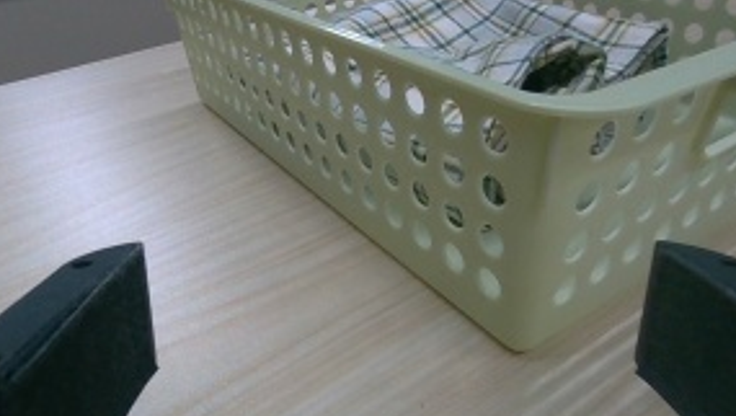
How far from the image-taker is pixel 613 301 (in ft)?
0.602

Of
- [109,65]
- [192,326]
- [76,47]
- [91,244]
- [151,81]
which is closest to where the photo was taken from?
[192,326]

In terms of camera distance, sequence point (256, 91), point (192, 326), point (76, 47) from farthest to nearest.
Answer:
point (76, 47) → point (256, 91) → point (192, 326)

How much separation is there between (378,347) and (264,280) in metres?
0.053

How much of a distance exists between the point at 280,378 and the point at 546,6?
243 mm

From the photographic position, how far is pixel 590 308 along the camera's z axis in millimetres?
175

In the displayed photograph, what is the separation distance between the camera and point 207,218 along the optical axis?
9.34 inches

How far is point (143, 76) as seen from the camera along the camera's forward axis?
403 millimetres

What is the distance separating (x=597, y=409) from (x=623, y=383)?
0.012m

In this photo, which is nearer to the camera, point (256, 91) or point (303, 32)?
point (303, 32)

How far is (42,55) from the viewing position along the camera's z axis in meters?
1.365

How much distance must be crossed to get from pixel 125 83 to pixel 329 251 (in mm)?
259

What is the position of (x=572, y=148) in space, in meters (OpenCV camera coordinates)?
(0.045, -0.013, 0.125)

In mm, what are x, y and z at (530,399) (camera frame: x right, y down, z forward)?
(44, 52, 153)

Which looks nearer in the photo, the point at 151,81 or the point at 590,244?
the point at 590,244

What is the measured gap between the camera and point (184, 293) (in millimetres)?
196

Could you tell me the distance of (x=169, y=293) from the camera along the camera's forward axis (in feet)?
0.646

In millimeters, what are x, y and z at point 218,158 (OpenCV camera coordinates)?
(-76, -25, 283)

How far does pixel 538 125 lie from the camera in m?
0.122

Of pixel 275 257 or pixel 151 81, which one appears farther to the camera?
pixel 151 81

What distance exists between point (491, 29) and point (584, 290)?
7.18 inches

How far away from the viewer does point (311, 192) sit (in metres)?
0.251

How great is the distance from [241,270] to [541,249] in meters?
0.112
